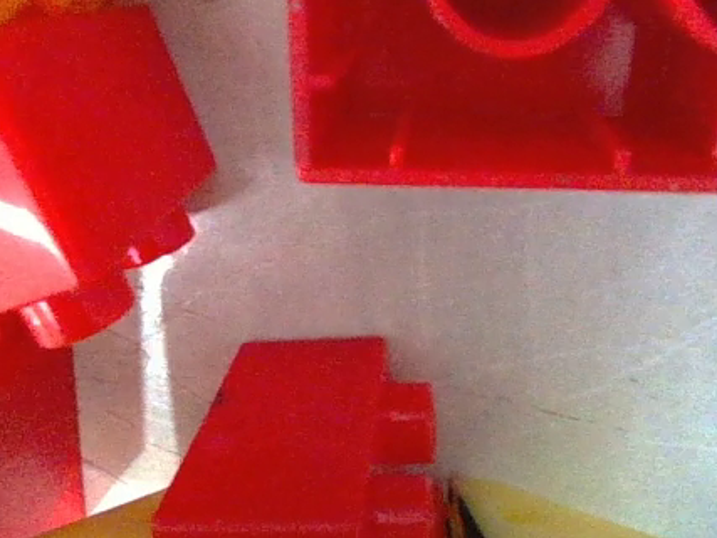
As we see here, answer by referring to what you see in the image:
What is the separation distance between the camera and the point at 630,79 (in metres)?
0.07

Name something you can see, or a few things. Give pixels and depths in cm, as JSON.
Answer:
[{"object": "red lego", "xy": [286, 498], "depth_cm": 6.0}]

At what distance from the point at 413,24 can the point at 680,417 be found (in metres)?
0.06

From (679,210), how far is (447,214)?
24mm

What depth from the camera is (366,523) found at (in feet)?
0.19

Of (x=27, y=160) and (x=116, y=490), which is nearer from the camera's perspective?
(x=27, y=160)

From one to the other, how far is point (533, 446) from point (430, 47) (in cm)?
5.2

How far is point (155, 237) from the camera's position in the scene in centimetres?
6.4

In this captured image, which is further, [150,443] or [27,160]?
[150,443]

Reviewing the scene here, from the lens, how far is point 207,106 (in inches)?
2.86

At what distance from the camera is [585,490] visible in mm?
89

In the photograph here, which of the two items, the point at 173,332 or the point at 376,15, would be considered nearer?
the point at 376,15

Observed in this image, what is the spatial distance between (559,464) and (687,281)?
0.03 meters

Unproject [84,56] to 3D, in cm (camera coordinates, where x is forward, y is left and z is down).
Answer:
(5.5, 2.3, -1.8)

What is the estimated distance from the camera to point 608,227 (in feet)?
0.24

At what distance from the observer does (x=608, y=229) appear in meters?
0.07

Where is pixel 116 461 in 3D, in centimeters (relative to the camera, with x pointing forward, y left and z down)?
(9.7, 3.6, 2.9)

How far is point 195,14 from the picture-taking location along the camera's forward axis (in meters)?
0.07
